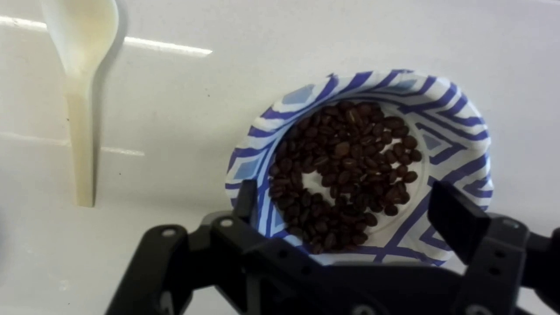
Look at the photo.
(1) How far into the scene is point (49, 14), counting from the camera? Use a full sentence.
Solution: The camera sees point (49, 14) at a depth of 17.1 cm.
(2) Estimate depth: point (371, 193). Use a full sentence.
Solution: Along the camera's viewing axis, point (371, 193) is 21.3 cm out.
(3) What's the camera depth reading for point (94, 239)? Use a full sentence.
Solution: The estimated depth of point (94, 239) from the camera is 23.5 cm.
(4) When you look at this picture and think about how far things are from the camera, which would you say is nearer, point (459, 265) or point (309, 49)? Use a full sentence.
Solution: From the camera's viewpoint, the closer of point (459, 265) and point (309, 49) is point (309, 49).
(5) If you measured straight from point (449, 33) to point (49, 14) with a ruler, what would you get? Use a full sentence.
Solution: The actual distance between point (449, 33) and point (49, 14) is close to 21.7 cm.
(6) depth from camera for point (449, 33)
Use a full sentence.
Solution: In this image, the depth of point (449, 33) is roughly 17.8 cm.
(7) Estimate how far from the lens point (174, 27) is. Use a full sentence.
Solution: Along the camera's viewing axis, point (174, 27) is 17.5 cm out.
